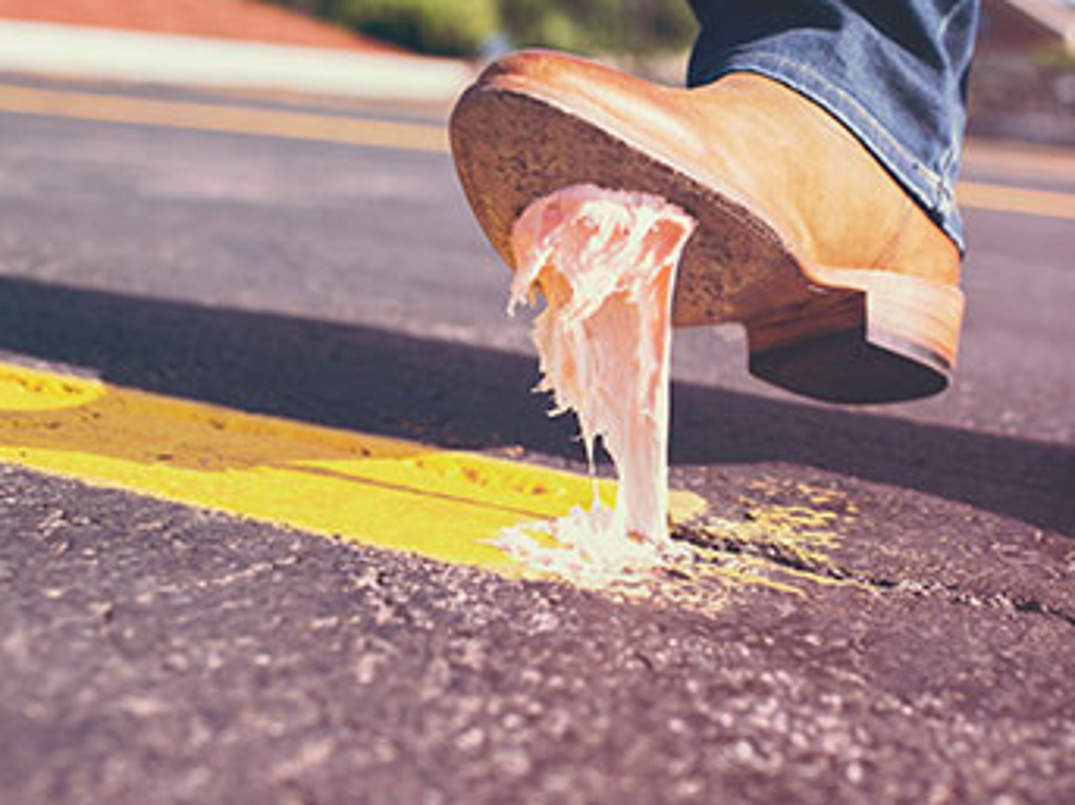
Kindly provide the distance between the jean cuff at (850, 120) and the shoe sole at (722, 255). Answer in cm.
11.8 cm.
Kindly provide the distance between the shoe heel at (860, 339) and the point at (681, 252). Answer in cm.
12.1 cm.
Kindly provide the distance between the point at (653, 249) and the gum blob on road at (603, 364). Answer in cm.
6.1 cm.
Kindly provide the distance between the tan leather shoe at (747, 208) and the point at (922, 339). Answer in cm.
15.5 cm.
please estimate depth for the gum blob on road at (603, 364)
Answer in cm.
83.6 cm.
Range to the point at (922, 339), in cm?
92.7 cm.
Estimate the distance from the camera to the tan leather shoe at (747, 208). Answer in cm.
81.4 cm.
